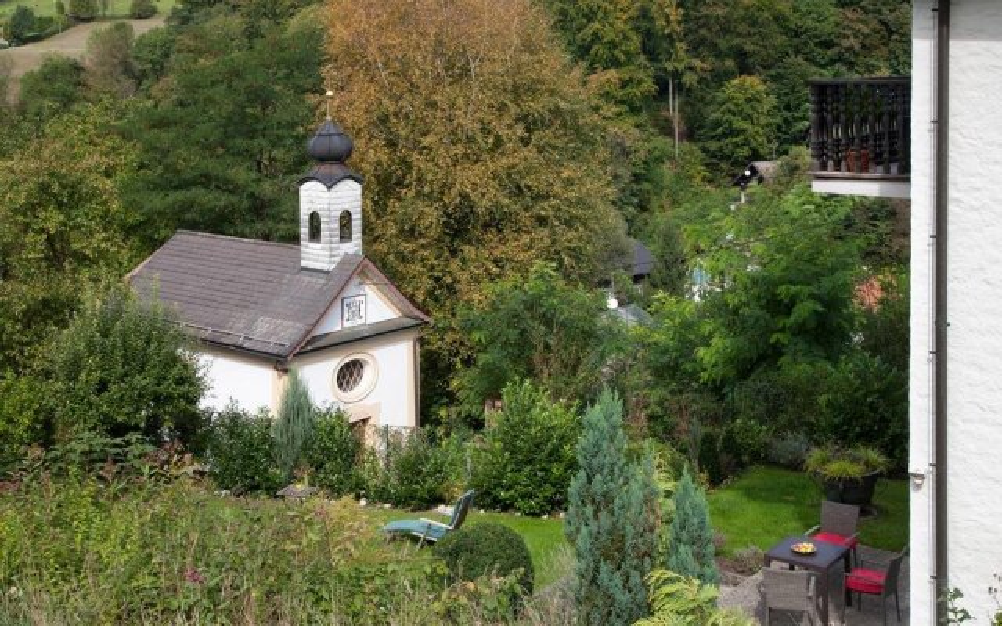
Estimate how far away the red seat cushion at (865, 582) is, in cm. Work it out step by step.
Opposite edges: (846, 578), (885, 582)
Real size ≈ 31.3 cm
Size in the image = sqrt((885 - 846)^2 + (582 - 578)^2) = 39 px
Focal length ≈ 1400 px
Depth = focal length * real size / size in the image = 1400 * 31.3 / 39 = 1123.6 cm
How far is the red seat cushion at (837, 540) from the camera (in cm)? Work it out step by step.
Opposite edges: (812, 536), (857, 540)
Real size ≈ 38.0 cm
Size in the image = sqrt((857 - 812)^2 + (540 - 536)^2) = 45 px
Depth = focal length * real size / size in the image = 1400 * 38.0 / 45 = 1182.2 cm
